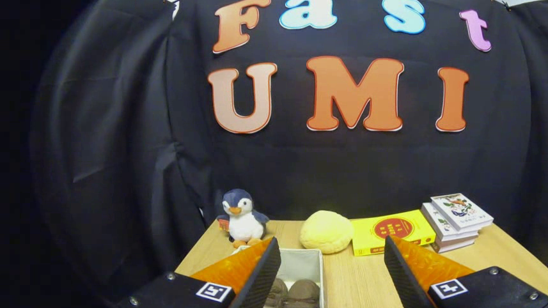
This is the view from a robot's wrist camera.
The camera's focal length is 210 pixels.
For my depth test, please say which of the storage box at column 306, row 265 and pixel column 282, row 45 is the farther object.
(1) the storage box at column 306, row 265 (2) pixel column 282, row 45
2
Of pixel column 479, row 214 and pixel column 159, row 213, which sits deeper in the scene?
(1) pixel column 479, row 214 (2) pixel column 159, row 213
2
Estimate the distance from the camera to pixel column 312, row 101.
(1) 411 millimeters (2) 747 millimeters (3) 226 millimeters (4) 1360 millimeters
2
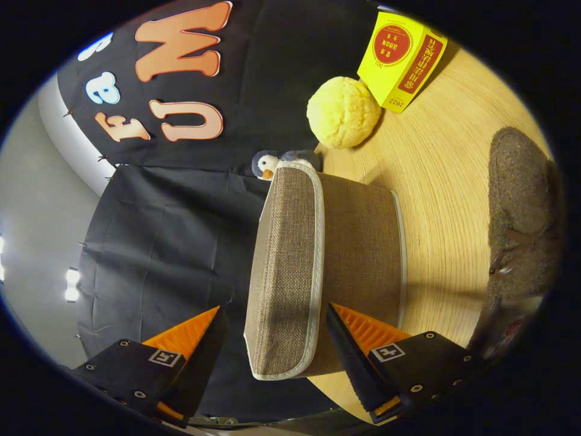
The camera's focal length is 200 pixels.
For my depth test, please say which of pixel column 358, row 270 and the small toy penguin at column 267, row 165 is the farther object.
(1) the small toy penguin at column 267, row 165 (2) pixel column 358, row 270
1
Of the yellow bumpy ball at column 343, row 112 and the storage box lid at column 286, row 272, which sits deeper in the scene?
(1) the storage box lid (2) the yellow bumpy ball
2
Estimate the distance from the camera to pixel column 119, row 159.
(1) 951 millimeters (2) 592 millimeters
1
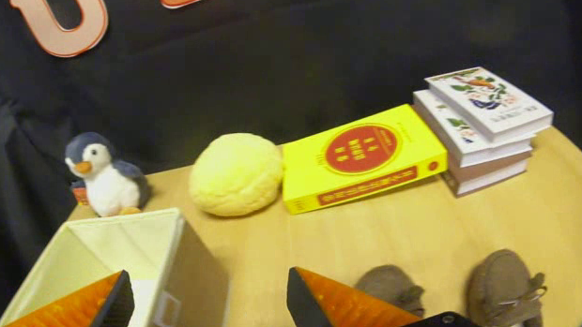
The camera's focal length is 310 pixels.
For my depth test, please say which of pixel column 399, row 291 and pixel column 277, row 161 is the farther object.
(1) pixel column 399, row 291 (2) pixel column 277, row 161
2
Of pixel column 370, row 290 and the worktop at column 349, row 232, which sits deeper in the scene?
(1) the worktop at column 349, row 232 (2) pixel column 370, row 290
1
Estimate the distance from the camera to pixel column 402, row 175.
(1) 307 millimeters (2) 461 millimeters
2
